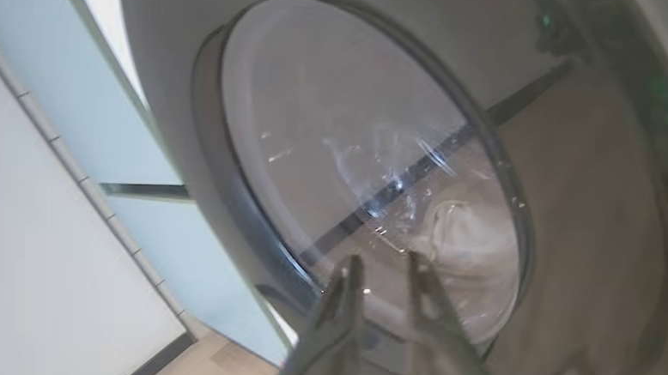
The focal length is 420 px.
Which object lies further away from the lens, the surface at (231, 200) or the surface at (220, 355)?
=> The surface at (220, 355)
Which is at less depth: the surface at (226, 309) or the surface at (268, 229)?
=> The surface at (268, 229)
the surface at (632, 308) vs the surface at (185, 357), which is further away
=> The surface at (185, 357)
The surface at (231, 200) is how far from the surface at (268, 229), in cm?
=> 4.7 cm
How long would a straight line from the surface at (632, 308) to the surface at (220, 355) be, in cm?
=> 105.0 cm
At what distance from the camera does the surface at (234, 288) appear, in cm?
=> 70.4 cm
